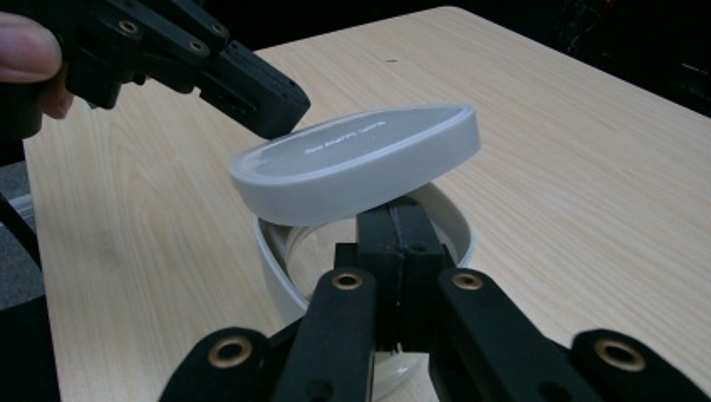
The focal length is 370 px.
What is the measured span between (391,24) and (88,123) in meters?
0.399

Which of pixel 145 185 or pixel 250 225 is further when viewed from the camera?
pixel 145 185

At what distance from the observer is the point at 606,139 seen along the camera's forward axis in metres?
0.355

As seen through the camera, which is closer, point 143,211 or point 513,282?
point 513,282

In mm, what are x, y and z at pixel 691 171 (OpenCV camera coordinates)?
(304, -26, 327)

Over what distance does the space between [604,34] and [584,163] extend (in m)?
1.607

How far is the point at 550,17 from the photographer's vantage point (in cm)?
129.8

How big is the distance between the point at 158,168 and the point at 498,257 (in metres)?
0.275

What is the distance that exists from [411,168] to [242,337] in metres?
0.058

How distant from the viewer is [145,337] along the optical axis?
0.674 ft

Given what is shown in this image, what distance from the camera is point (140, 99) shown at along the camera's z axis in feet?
1.207

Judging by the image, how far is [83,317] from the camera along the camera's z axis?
0.212 meters

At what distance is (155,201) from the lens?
0.901ft

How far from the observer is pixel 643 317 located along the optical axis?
0.745 ft

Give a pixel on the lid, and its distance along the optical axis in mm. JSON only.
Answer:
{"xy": [361, 164], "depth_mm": 91}

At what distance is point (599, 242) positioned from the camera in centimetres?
26.7

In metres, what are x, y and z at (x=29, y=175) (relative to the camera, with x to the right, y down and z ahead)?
(-0.261, -0.021, 0.290)
